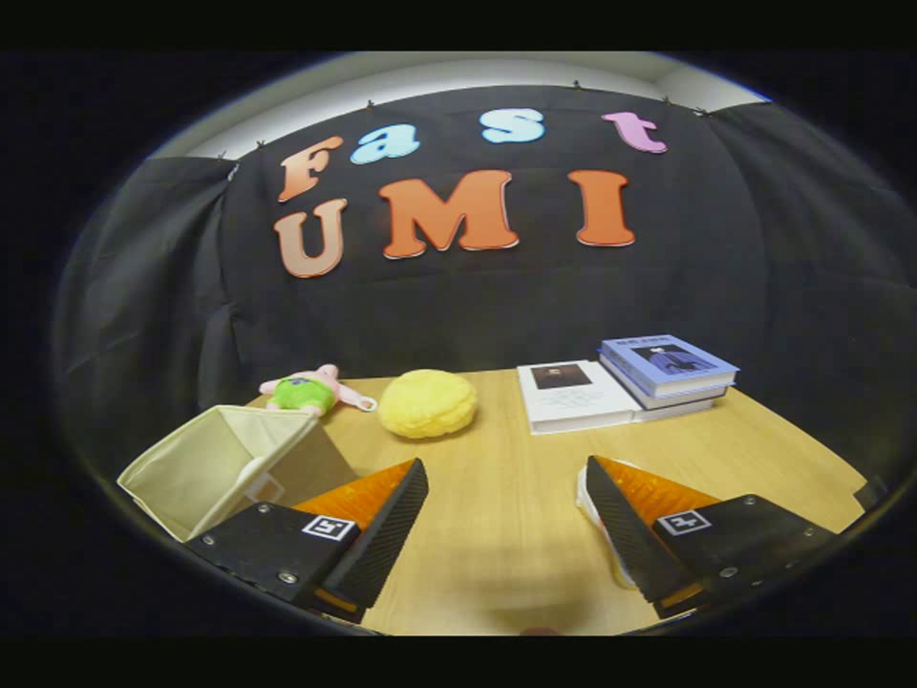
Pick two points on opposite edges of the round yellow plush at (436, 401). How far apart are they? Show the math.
True size ≈ 14.9 cm
Endpoints: (378, 406), (476, 399)
Size in pixels = sqrt((476 - 378)^2 + (406 - 399)^2) = 98 px
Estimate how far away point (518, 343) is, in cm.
85.7
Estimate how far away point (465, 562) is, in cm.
23.1
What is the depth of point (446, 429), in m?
0.450
